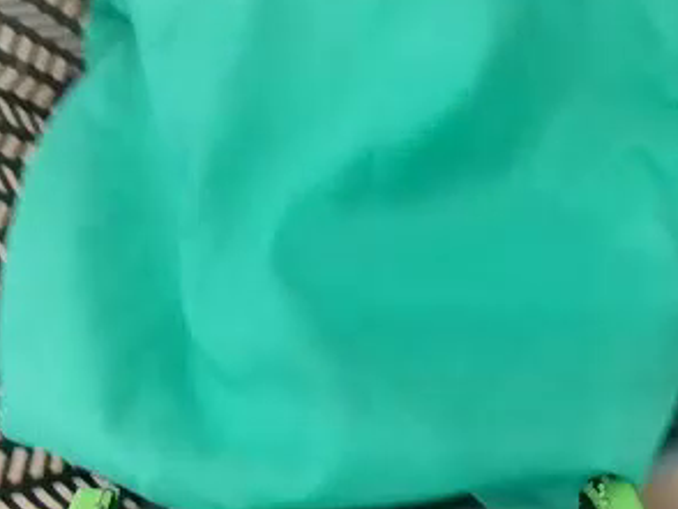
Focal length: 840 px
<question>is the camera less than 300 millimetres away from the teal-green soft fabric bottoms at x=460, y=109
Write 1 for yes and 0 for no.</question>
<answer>1</answer>
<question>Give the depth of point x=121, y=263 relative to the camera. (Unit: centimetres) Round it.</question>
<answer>22 centimetres</answer>
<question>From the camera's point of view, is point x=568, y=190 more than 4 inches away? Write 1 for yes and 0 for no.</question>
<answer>1</answer>
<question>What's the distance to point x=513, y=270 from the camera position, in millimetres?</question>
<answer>156 millimetres</answer>
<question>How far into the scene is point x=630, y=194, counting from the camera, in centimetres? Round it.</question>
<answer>15 centimetres</answer>
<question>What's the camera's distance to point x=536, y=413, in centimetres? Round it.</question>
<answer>15 centimetres</answer>
